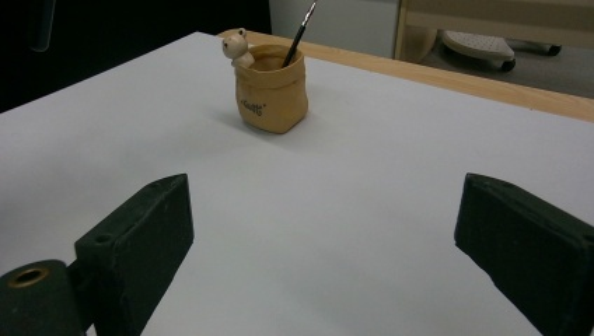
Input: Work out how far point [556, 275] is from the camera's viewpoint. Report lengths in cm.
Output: About 6 centimetres
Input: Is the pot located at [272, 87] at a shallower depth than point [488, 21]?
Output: Yes
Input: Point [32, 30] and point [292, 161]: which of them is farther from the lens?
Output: Point [292, 161]
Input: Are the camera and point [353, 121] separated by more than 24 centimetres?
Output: Yes
